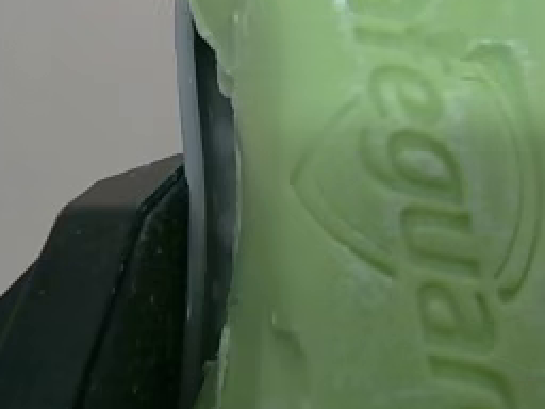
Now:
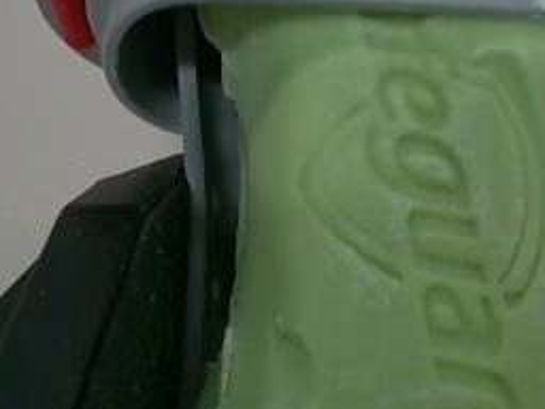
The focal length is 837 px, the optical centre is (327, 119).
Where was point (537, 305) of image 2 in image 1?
moved
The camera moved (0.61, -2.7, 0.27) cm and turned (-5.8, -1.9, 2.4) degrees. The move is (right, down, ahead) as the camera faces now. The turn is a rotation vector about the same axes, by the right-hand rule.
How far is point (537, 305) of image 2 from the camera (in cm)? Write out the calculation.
Same point in image 1: it moved, so can't triangulate
Depth by eye ≈ 7.0 cm
